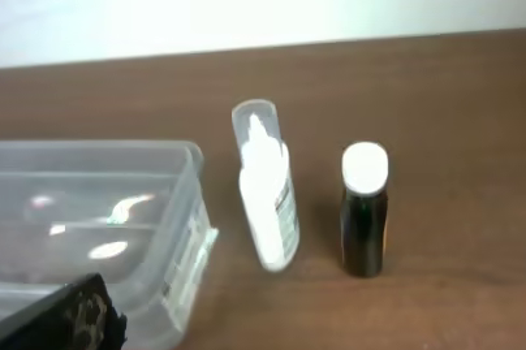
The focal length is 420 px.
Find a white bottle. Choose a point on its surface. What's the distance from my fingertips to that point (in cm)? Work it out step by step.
Where the fingertips would meet: at (310, 296), depth ≈ 9.5 cm
White bottle: at (266, 185), depth ≈ 28.7 cm
Ahead = object depth - fingertip depth = 28.7 - 9.5 = 19.2 cm
Right of the fingertips ≈ -3.0 cm
Down from the fingertips ≈ -0.5 cm
Straight-line distance = √(ahead² + right² + down²) = √(19.2² + (-3.0)² + (-0.5)²) = 19.4 cm
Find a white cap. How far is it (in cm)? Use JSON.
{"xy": [365, 168], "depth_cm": 27.5}
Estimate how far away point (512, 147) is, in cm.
43.5
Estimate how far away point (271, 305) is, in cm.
32.6
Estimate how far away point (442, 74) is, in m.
0.55
